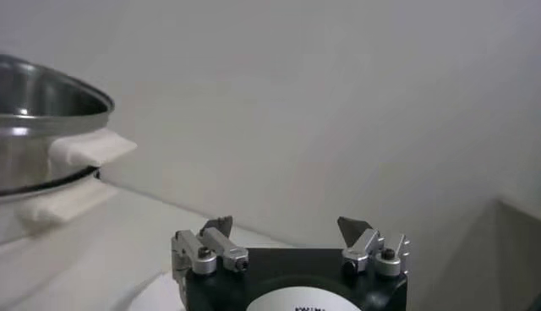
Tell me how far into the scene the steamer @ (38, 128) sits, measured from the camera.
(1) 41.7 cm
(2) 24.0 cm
(2) 24.0 cm
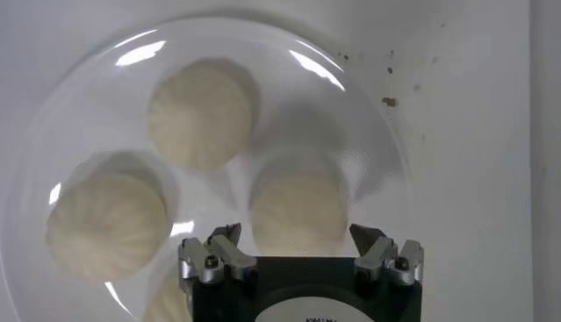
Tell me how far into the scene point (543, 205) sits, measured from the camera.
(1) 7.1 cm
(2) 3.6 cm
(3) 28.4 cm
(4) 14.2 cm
(3) 28.4 cm
